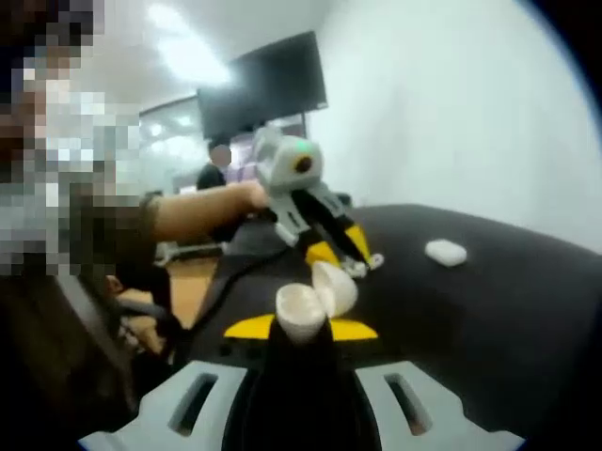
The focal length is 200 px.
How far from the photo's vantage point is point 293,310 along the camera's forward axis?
114mm

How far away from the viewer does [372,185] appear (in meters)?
1.081

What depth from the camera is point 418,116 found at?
61.9 cm

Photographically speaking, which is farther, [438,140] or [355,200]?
[355,200]

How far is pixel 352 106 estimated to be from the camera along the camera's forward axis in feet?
3.559

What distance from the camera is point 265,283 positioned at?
0.219 meters

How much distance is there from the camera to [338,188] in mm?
1544

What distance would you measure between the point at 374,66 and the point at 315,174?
1.010 metres

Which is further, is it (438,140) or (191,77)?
(191,77)

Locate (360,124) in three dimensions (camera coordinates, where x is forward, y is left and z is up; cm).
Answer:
(105.5, -36.3, 61.8)

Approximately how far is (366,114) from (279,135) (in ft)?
3.278

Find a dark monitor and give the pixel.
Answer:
(263, 85)

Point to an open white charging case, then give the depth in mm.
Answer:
(315, 301), 122 mm

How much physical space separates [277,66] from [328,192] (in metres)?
0.679

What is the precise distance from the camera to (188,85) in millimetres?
1919

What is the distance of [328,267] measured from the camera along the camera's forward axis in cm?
14.0

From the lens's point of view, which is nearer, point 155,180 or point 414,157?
point 414,157

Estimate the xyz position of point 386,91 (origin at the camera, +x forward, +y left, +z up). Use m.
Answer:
(0.752, -0.422, 0.669)

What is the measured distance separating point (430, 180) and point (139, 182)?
3.131 m
